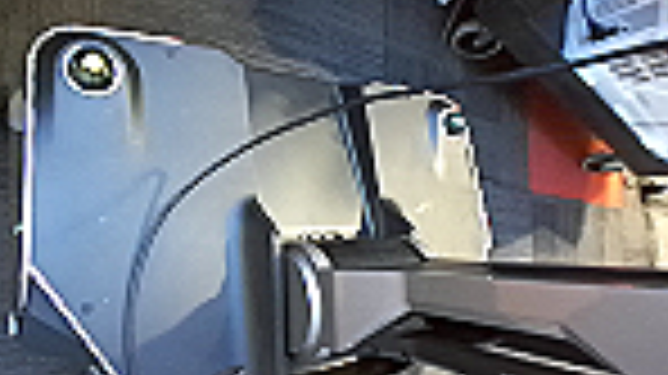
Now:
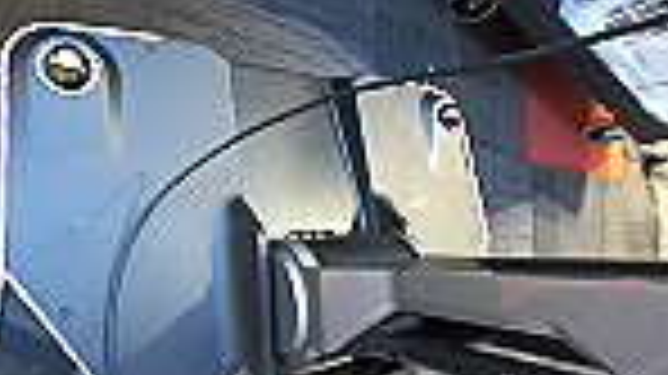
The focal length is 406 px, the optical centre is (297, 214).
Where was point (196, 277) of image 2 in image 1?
[211, 274]
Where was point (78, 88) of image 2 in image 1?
[101, 90]
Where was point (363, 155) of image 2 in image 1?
[371, 161]
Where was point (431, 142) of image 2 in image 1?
[436, 149]
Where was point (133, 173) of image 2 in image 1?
[152, 173]
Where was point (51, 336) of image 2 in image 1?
[74, 331]
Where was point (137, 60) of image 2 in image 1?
[158, 65]
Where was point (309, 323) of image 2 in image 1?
[322, 322]
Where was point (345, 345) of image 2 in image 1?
[357, 345]
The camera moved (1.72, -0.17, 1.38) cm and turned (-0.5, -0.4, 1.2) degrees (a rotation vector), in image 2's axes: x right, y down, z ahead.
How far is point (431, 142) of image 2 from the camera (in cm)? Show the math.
Match in image 1: (436, 149)
Lens distortion: small
Without the rotation = (436, 149) rotated by (0.5, 0.4, -1.2) degrees = (438, 142)
Disparity in x = 438 - 431 = 7 px, too small to triangulate
Depth by eye: about 64.8 cm
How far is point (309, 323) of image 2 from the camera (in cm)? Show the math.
Match in image 1: (322, 322)
Lens distortion: small
Without the rotation = (322, 322) rotated by (0.5, 0.4, -1.2) degrees = (327, 318)
Disparity in x = 327 - 309 = 18 px
Pixels from centre = 327 - 297 = 30 px
Depth = (focal length * move right - pixels from centre * move ahead) / disparity = (406 * 1.72 - 30 * 1.38) / 18 = (698.32 - 41.4) / 18 = 656.92 / 18 = 36.5 cm
